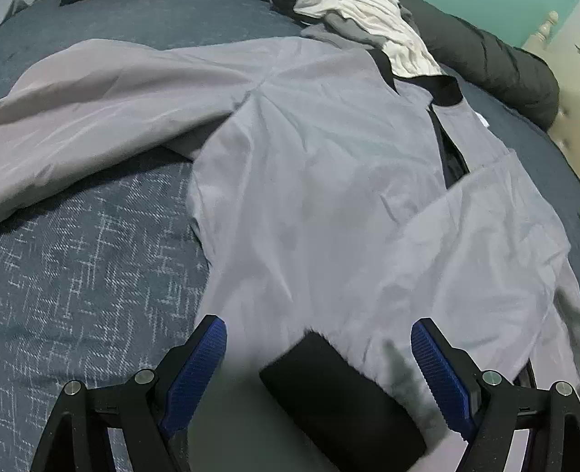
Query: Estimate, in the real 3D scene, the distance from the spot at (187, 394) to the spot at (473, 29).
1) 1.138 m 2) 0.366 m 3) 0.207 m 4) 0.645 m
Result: 1)
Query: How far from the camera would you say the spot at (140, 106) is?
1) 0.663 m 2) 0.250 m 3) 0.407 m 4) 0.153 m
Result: 4)
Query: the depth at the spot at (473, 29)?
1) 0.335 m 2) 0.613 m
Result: 2)
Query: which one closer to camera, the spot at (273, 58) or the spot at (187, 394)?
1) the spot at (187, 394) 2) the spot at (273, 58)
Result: 1)
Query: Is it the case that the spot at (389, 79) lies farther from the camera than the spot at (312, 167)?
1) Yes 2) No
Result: 1)
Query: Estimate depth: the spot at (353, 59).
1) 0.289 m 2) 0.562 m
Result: 1)
